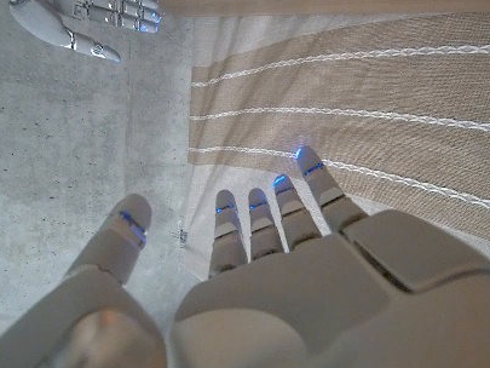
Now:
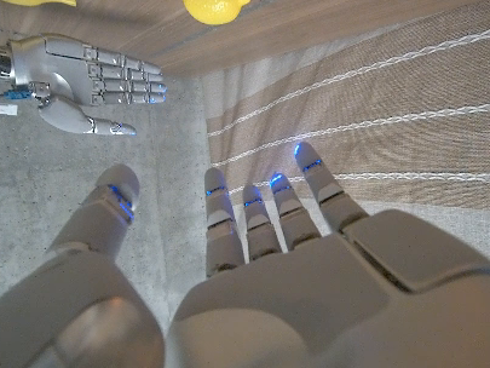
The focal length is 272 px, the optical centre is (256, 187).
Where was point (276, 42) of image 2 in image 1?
[277, 0]
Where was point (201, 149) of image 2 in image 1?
[182, 98]
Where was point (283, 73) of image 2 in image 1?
[280, 36]
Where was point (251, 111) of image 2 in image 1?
[239, 70]
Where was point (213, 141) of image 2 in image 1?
[196, 92]
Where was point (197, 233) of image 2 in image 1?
[164, 184]
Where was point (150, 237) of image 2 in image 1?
[112, 177]
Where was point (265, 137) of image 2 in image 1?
[249, 101]
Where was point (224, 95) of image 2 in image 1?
[215, 45]
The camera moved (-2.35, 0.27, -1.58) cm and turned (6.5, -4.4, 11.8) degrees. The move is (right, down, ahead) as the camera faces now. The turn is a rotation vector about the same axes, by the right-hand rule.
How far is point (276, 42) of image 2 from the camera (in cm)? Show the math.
Same point in image 1: (277, 0)
Lens distortion: small, but non-square pixels can throw off triangulation
Depth: about 58.8 cm
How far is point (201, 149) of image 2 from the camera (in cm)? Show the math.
Same point in image 1: (182, 98)
Lens distortion: small, but non-square pixels can throw off triangulation
Depth: about 101.8 cm
